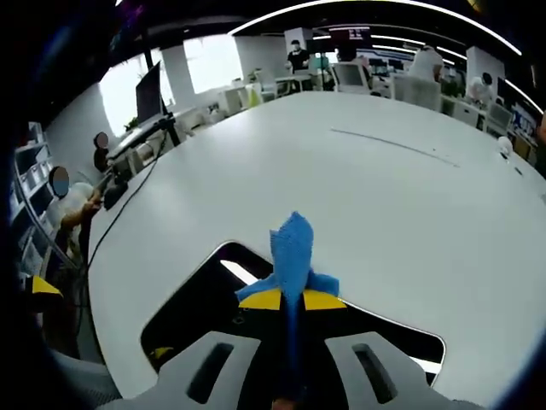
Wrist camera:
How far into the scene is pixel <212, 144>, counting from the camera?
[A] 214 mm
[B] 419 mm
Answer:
B
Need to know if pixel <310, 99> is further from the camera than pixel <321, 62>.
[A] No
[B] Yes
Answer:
A
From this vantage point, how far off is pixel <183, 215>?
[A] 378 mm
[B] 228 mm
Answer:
B
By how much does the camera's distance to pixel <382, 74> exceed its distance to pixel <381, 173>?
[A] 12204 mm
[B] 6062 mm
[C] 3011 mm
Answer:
C
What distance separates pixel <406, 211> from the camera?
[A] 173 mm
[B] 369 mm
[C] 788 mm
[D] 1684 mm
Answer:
A
